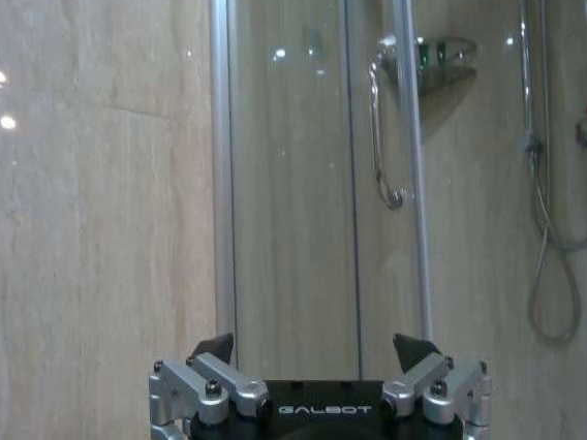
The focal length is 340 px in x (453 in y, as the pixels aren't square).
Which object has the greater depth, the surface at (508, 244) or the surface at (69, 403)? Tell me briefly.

The surface at (508, 244), by depth.

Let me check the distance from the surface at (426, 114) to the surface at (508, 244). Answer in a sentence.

My estimate is 46.7 centimeters.

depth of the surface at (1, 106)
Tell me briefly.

Roughly 55.2 centimeters.

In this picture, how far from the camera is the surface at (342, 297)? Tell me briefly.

Around 50.0 centimeters.

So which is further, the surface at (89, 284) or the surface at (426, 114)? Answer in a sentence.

The surface at (426, 114) sits farther back.

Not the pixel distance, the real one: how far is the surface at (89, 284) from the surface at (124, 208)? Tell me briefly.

12.2 centimeters

